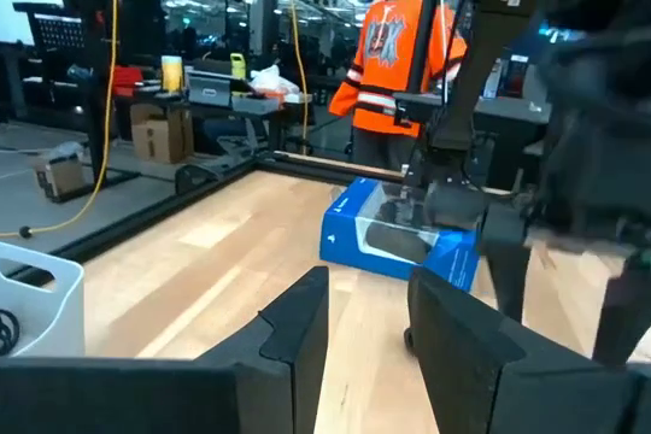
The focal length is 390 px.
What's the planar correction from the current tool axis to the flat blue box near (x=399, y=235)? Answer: Right: 2.7 inches, down: 4.6 inches.
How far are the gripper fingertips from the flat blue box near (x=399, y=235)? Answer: ~13.9 inches.
